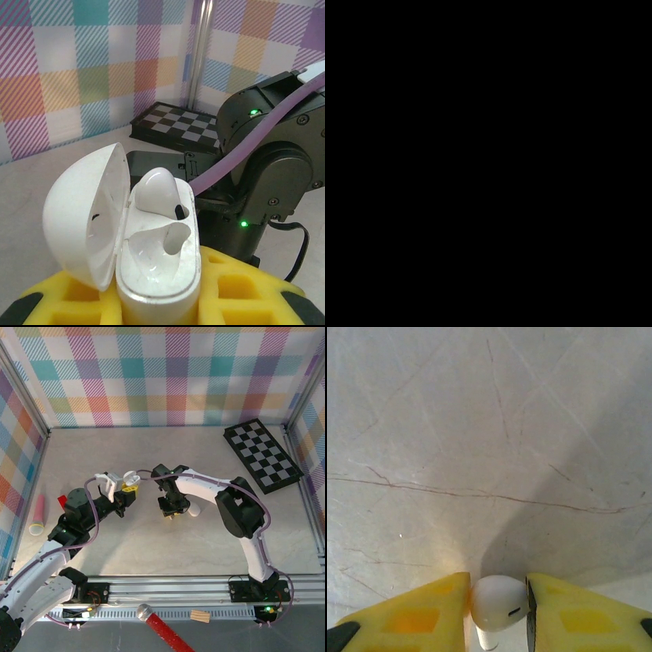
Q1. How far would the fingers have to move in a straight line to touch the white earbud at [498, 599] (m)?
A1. 0.008

